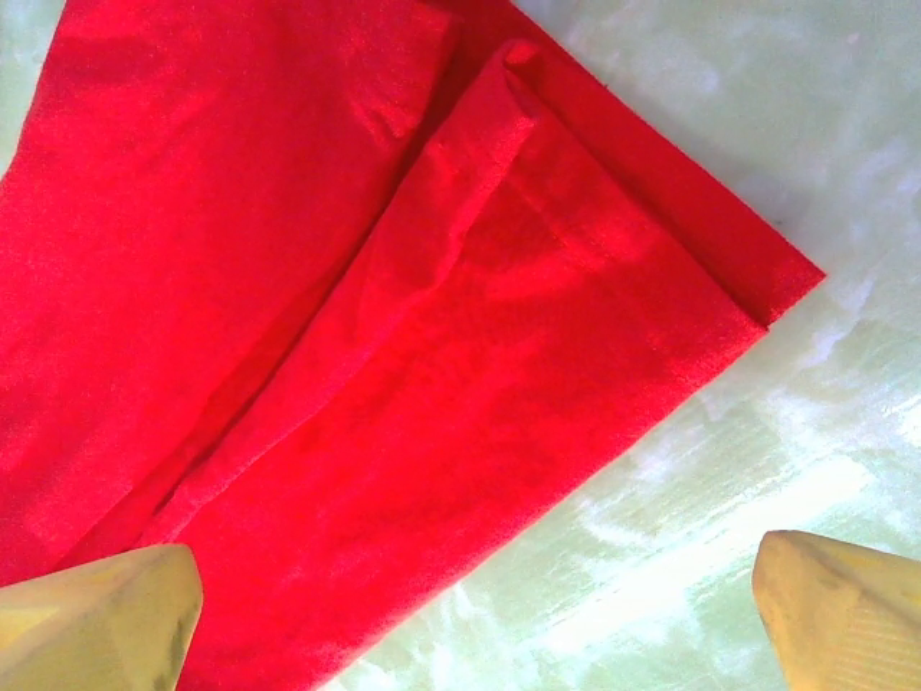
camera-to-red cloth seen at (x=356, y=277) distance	16.1 centimeters
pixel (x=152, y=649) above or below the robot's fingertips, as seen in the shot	below
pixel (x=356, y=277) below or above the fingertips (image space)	above
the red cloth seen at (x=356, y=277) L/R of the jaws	left
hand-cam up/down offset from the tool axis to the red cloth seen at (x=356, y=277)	up: 2.3 centimeters
